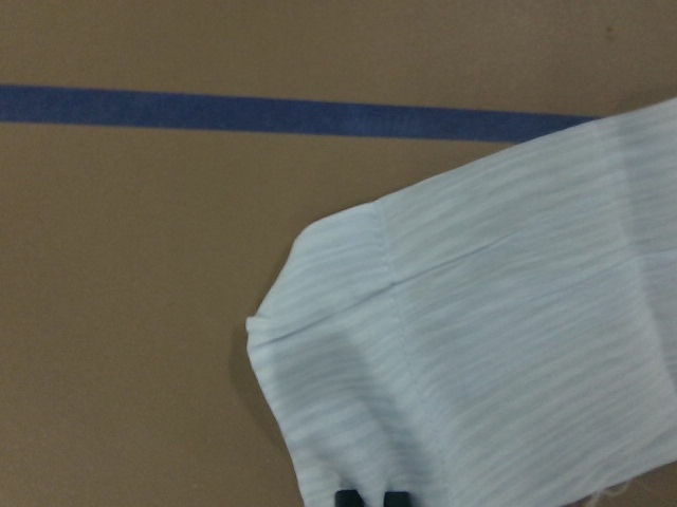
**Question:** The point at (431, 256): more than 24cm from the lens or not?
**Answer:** No.

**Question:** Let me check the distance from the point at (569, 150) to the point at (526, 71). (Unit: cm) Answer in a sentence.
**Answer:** It's about 3.0cm.

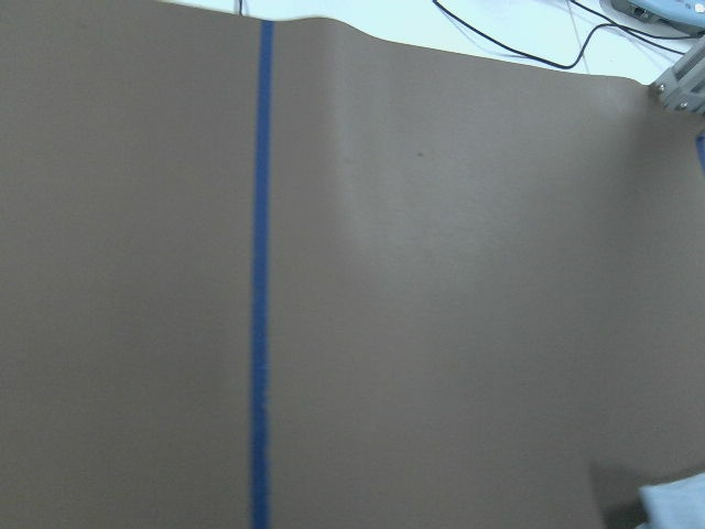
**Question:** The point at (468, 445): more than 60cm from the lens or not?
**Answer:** No.

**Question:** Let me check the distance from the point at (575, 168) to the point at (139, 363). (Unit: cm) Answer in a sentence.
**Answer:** It's about 36.4cm.

